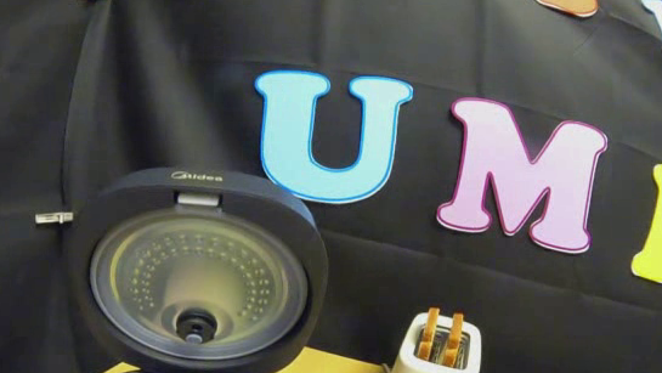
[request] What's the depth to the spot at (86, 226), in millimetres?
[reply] Roughly 270 millimetres from the viewpoint.
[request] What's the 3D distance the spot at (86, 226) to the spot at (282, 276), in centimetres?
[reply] Around 17.7 centimetres.
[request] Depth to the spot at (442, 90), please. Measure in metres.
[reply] It's roughly 0.774 metres from the lens.
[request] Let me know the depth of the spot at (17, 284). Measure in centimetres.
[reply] The depth is 67.1 centimetres.
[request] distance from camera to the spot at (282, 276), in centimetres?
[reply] Close to 33.1 centimetres.
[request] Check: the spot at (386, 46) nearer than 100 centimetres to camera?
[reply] yes
